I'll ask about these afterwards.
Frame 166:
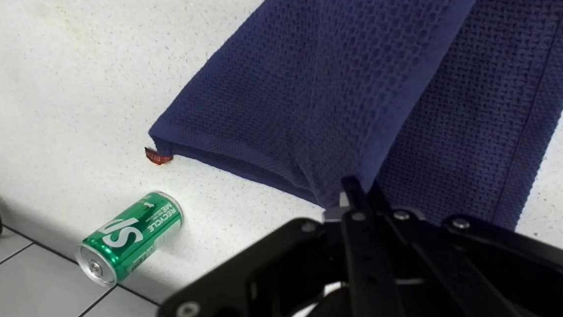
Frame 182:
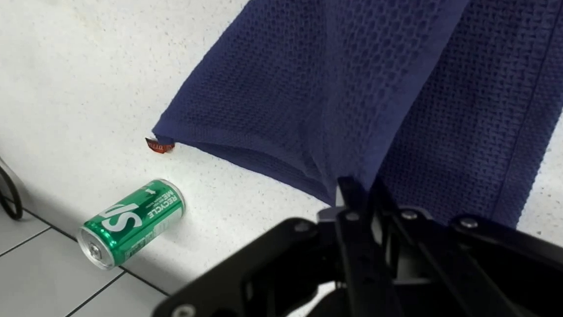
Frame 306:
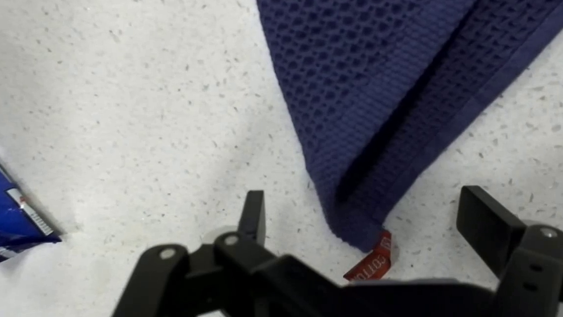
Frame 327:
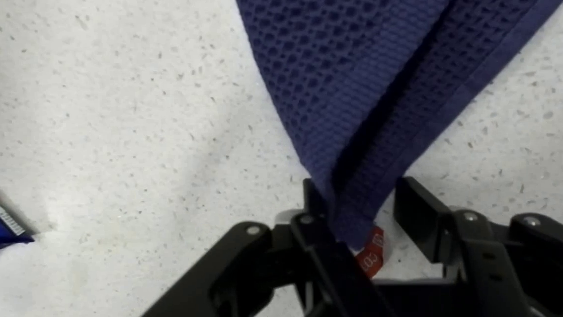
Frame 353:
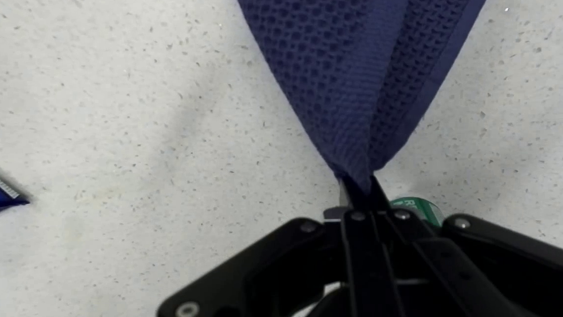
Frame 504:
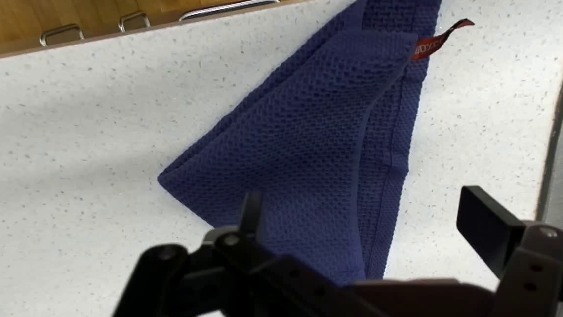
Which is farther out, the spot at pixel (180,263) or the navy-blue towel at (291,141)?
the navy-blue towel at (291,141)

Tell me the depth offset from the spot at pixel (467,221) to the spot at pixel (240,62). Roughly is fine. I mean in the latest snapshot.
11 cm

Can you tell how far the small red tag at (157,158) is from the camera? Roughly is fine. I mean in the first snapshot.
41 cm

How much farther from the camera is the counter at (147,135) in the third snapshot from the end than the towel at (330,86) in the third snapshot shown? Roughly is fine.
5 cm

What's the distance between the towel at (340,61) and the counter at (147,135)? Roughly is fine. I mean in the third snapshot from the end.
11 cm

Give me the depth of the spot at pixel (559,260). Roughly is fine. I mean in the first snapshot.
10 cm

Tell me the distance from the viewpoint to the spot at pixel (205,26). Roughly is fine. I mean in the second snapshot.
32 cm

